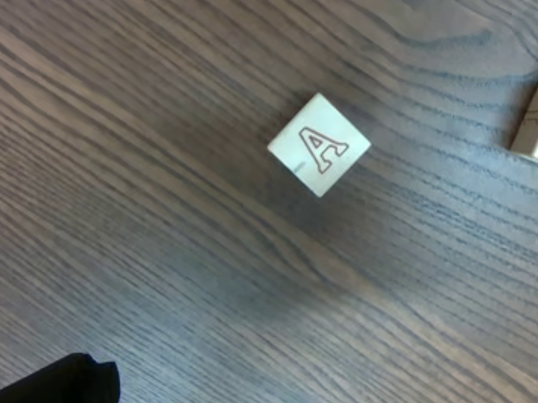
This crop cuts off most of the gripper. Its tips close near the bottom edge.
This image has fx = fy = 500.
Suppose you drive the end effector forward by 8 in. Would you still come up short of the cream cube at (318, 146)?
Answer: No
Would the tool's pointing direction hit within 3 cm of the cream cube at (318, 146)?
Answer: Yes
